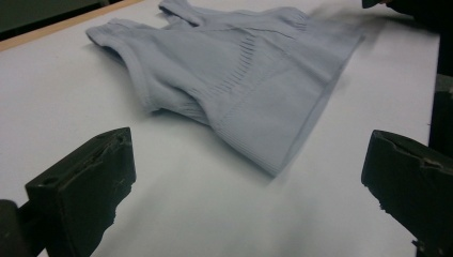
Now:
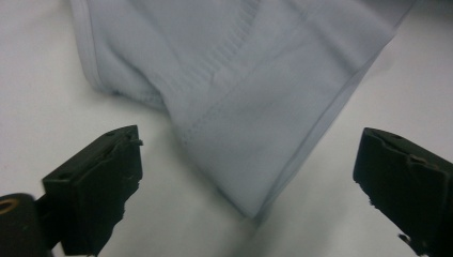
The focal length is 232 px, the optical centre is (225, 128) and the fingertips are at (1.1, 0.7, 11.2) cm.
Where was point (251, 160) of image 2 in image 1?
[268, 137]
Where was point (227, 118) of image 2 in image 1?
[245, 112]
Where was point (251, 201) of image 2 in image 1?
[274, 161]
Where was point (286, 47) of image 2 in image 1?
[277, 71]
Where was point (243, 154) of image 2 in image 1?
[261, 134]
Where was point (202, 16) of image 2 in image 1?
[216, 57]
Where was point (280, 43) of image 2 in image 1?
[272, 69]
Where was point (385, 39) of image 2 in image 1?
[340, 61]
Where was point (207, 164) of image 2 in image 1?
[237, 139]
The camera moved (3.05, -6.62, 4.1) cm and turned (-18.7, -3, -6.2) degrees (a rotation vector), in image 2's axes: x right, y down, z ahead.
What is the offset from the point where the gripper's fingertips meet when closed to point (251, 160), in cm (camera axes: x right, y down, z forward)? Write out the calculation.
Same point in image 1: (268, 137)
Lens distortion: small
Without the rotation = (268, 137) rotated by (18.7, 3, 6.2) degrees = (286, 65)
Shift in y = 65 − 160 = -95 px
Pixels from centre = 65 − 128 = -63 px
Depth = (focal length × move down − pixels from centre × move ahead) / shift = (232 × (-6.62) − (-63) × 4.1) / (-95) = (-1535.84 − (-258.3)) / (-95) = -1277.54 / (-95) = 13.4 cm
Right of the camera = (x − centre x) × depth / focal length = (251 − 225) × 13.4 / 232 = 1.5 cm
Down from the camera = (y − centre y) × depth / focal length = (160 − 128) × 13.4 / 232 = 1.8 cm
From the fingertips = (right, down, depth) − fingertips = (1.5, 1.8, 13.4) − (1.1, 0.7, 11.2) = (0.4, 1.1, 2.2) cm
Between the fingers? no
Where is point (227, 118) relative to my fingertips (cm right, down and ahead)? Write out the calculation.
Same point in image 1: (245, 112)
Lens distortion: small
Without the rotation = (245, 112) rotated by (18.7, 3, 6.2) degrees = (266, 34)
Shift in y = 34 − 118 = -84 px
Pixels from centre = 34 − 128 = -94 px
Depth = (focal length × move down − pixels from centre × move ahead) / shift = (232 × (-6.62) − (-94) × 4.1) / (-84) = (-1535.84 − (-385.4)) / (-84) = -1150.44 / (-84) = 13.7 cm
Right of the camera = (x − centre x) × depth / focal length = (227 − 225) × 13.7 / 232 = 0.1 cm
Down from the camera = (y − centre y) × depth / focal length = (118 − 128) × 13.7 / 232 = -0.6 cm
From the fingertips = (right, down, depth) − fingertips = (0.1, -0.6, 13.7) − (1.1, 0.7, 11.2) = (-1.0, -1.3, 2.5) cm
Between the fingers? no
